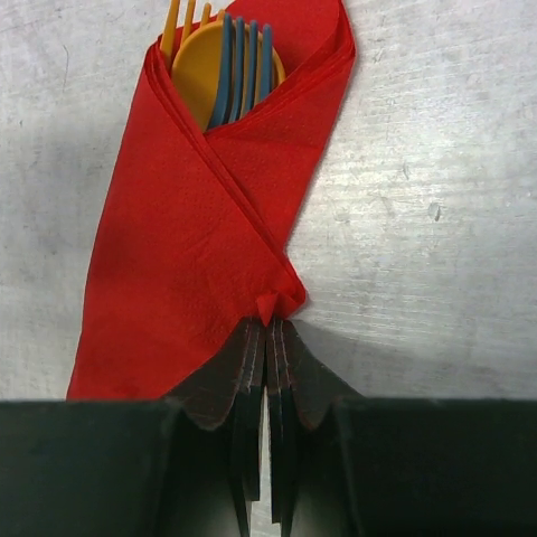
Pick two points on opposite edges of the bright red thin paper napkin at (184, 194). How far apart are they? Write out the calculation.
Actual span ~ 6.4 cm
Edges: (111, 180), (294, 217)
Apparent span = sqrt((294 - 111)**2 + (217 - 180)**2) = 187 px
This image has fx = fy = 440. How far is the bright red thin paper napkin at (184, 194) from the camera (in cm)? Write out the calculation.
Distance from the camera = focal length * actual span / apparent span = 440 * 6.4 / 187 = 15.1 cm
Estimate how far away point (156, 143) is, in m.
0.144
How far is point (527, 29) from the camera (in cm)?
11.7
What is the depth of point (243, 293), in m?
0.148
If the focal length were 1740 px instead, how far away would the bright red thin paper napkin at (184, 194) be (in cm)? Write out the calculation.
Distance from the camera = focal length * actual span / apparent span = 1740 * 6.4 / 187 = 59.6 cm
